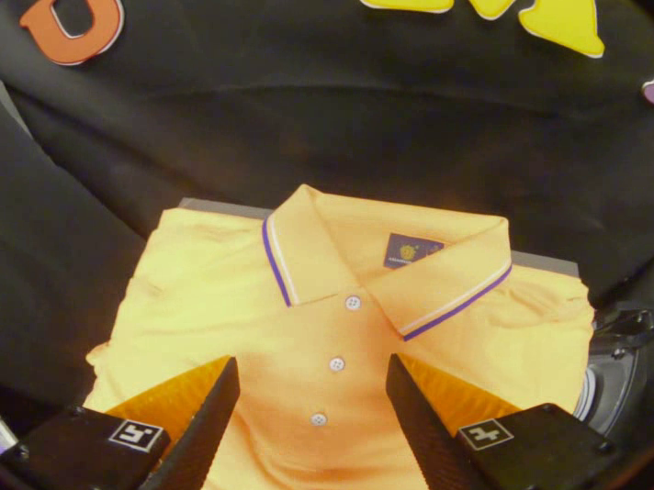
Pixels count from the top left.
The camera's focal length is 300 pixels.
Relative to the folded yellow polo shirt at pixel (337, 344), the surface at (363, 272) is further back by 2.6 cm.
The image puts the surface at (353, 350) at a depth of 15.6 cm.
Comparing the surface at (253, 172) and the surface at (428, 123), the more distant object is the surface at (253, 172).
The surface at (241, 120) is farther from the camera than the surface at (439, 433) by 45.8 cm.
The surface at (220, 38) appears at a camera distance of 33.3 cm.
Taking depth into account, the folded yellow polo shirt at pixel (337, 344) and the surface at (439, 433) are 9.1 cm apart.
A string stretched from the surface at (353, 350) to the surface at (363, 272) would measure 5.6 cm.
